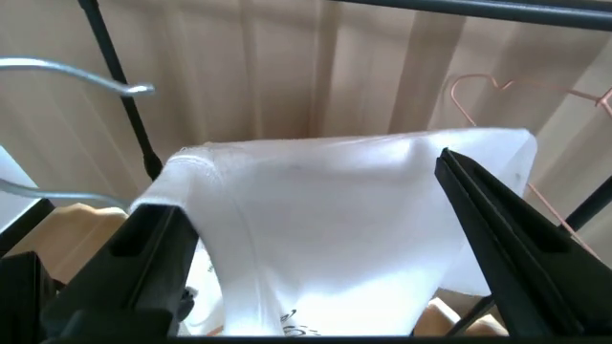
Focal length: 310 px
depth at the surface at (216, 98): 76.1 cm.
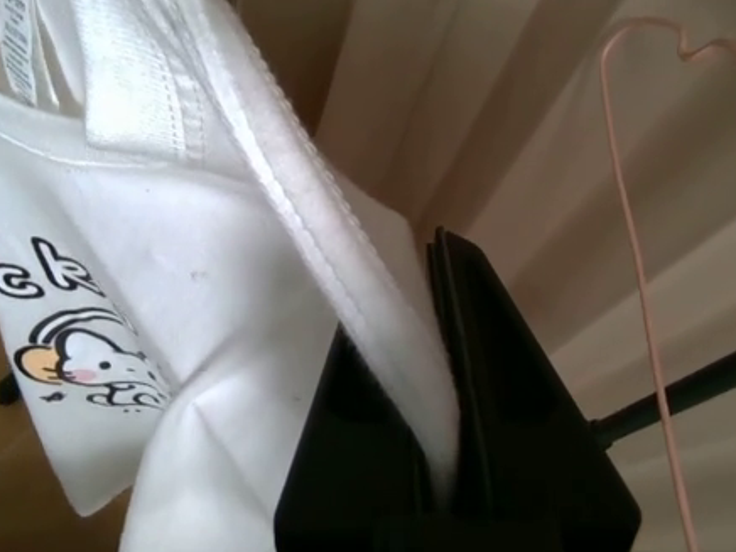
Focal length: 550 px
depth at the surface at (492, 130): 62.5 cm.
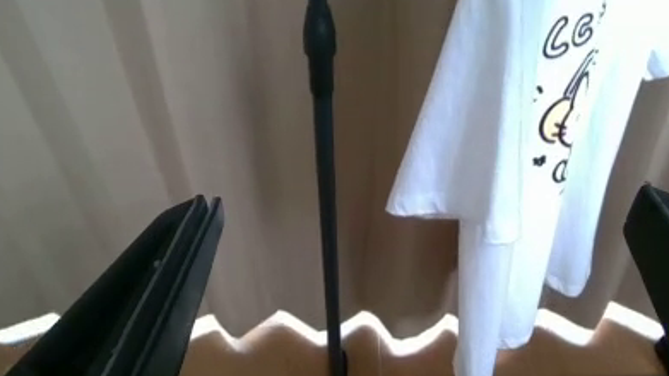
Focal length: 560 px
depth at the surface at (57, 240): 115.6 cm.
